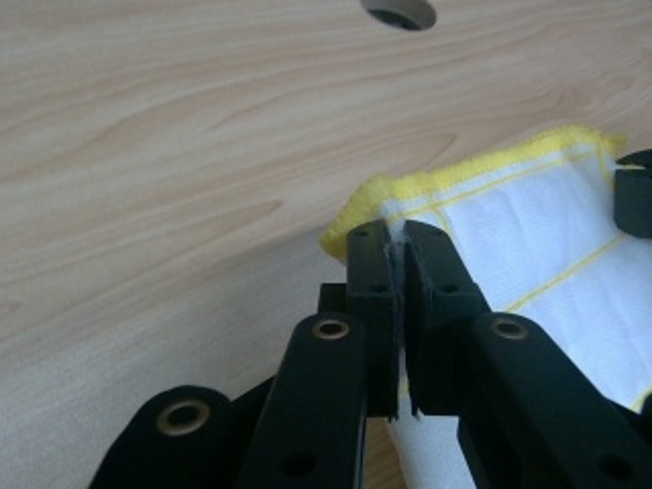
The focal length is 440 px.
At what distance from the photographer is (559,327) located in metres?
0.113

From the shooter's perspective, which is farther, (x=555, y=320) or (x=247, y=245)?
(x=247, y=245)

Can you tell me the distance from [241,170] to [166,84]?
5.8cm

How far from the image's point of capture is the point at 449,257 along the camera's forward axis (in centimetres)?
8.5

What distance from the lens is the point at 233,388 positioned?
137 mm

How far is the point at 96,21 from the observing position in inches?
8.51

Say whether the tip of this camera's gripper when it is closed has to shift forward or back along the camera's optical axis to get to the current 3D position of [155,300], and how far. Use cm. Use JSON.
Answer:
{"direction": "forward", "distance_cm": 3.6}

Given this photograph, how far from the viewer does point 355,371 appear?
0.205 feet

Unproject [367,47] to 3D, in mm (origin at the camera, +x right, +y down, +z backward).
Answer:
(23, -109, -244)

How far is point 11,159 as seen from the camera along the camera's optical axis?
6.60 inches

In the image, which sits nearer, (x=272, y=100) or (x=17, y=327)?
(x=17, y=327)

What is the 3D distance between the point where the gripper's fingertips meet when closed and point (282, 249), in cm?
6.3

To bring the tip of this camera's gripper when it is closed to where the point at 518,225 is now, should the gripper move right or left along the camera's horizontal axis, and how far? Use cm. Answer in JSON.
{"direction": "right", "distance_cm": 3.7}

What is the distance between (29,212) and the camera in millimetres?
157

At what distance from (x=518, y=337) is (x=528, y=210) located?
0.070 metres

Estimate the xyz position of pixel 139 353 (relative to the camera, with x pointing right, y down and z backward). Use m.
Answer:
(-0.057, 0.033, -0.138)

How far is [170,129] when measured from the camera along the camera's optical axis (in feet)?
0.617

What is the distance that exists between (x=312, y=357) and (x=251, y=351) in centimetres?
8.3

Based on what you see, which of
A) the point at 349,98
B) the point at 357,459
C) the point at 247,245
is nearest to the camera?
the point at 357,459

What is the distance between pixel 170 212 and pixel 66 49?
102 mm

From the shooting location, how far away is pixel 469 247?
11.1cm

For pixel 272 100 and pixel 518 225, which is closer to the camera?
pixel 518 225

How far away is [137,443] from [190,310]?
9.6 centimetres

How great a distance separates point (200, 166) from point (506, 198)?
0.387ft

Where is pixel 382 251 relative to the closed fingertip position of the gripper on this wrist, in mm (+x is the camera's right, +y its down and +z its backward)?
(-5, -6, 21)

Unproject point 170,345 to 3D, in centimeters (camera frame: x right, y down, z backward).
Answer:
(-4.8, 3.2, -14.1)

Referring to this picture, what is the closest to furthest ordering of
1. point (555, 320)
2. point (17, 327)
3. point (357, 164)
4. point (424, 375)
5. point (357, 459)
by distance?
1. point (357, 459)
2. point (424, 375)
3. point (555, 320)
4. point (17, 327)
5. point (357, 164)
